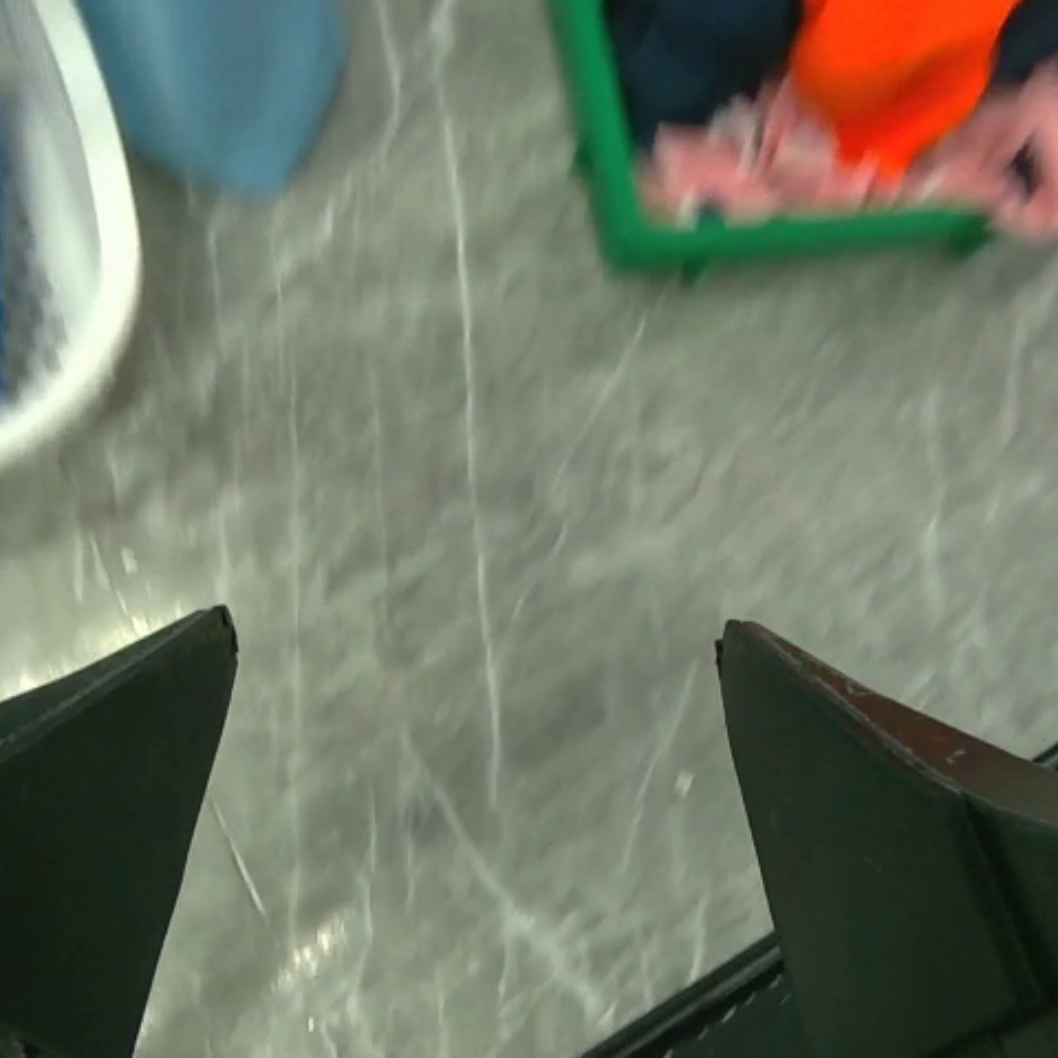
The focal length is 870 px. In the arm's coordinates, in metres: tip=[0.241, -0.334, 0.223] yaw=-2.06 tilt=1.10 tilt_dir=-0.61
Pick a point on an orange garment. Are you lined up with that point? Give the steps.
Orange garment: pixel (893, 76)
Spot straight below the gripper: (373, 681)
Offset right in the image ≈ 0.171 m
Offset up in the image ≈ 0.221 m
Image right, in the arm's axes = (cos(yaw), sin(yaw)) = (cos(-2.06), sin(-2.06)) = (-0.470, -0.883)
Image up, in the arm's axes = (-sin(yaw), cos(yaw)) = (0.883, -0.470)
Move = offset right × image right + offset up × image up = 0.171 × (-0.470, -0.883) + 0.221 × (0.883, -0.470) = (0.115, -0.255) m
Target = tip + move = (0.241, -0.334) + (0.115, -0.255) = (0.356, -0.589) m
Distance to move = √(0.115² + (-0.255)²) = 0.280 m
Lined up (within 0.02 m)? 0.280 ≥ 0.02, so no
